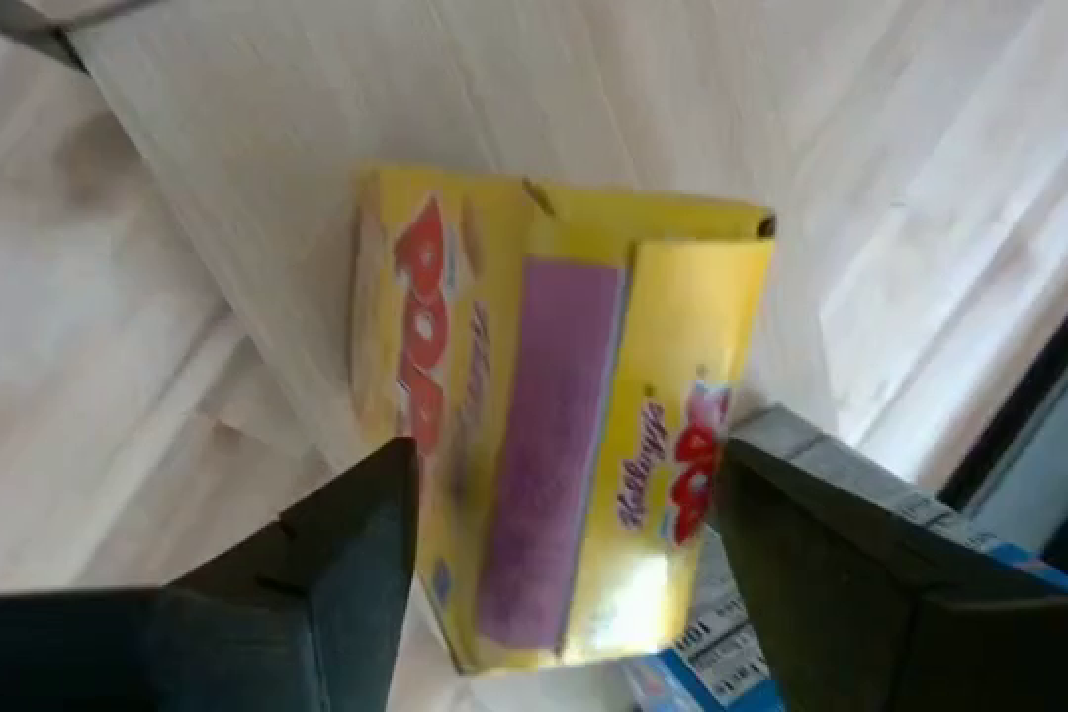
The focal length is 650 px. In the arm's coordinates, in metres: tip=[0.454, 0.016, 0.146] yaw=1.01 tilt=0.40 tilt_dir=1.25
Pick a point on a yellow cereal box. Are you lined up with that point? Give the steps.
Yellow cereal box: at (554, 404)
Spot straight below the gripper: (569, 470)
Gap right in the image ≈ -0.013 m
Gap up in the image ≈ 0.019 m
Image right, in the arm's axes = (cos(yaw), sin(yaw)) = (cos(1.01), sin(1.01)) = (0.532, 0.847)
Image up, in the arm's axes = (-sin(yaw), cos(yaw)) = (-0.847, 0.532)
Move = gap right × image right + gap up × image up = -0.013 × (0.532, 0.847) + 0.019 × (-0.847, 0.532) = (-0.023, -0.001) m
Goal = tip + move = (0.454, 0.016) + (-0.023, -0.001) = (0.431, 0.015) m
Distance to move = √((-0.023)² + (-0.001)²) = 0.023 m
Lined up (within 0.02 m)? 0.023 ≥ 0.02, so no
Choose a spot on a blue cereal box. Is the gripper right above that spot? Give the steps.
Blue cereal box: at (728, 647)
Spot straight below the gripper: (569, 470)
Gap right in the image ≈ 0.062 m
Gap up in the image ≈ -0.073 m
Image right, in the arm's axes = (cos(yaw), sin(yaw)) = (cos(1.01), sin(1.01)) = (0.532, 0.847)
Image up, in the arm's axes = (-sin(yaw), cos(yaw)) = (-0.847, 0.532)
Move = gap right × image right + gap up × image up = 0.062 × (0.532, 0.847) + (-0.073) × (-0.847, 0.532) = (0.095, 0.014) m
Goal = tip + move = (0.454, 0.016) + (0.095, 0.014) = (0.549, 0.030) m
Distance to move = √(0.095² + 0.014²) = 0.096 m
Lined up (within 0.02 m)? 0.096 ≥ 0.02, so no
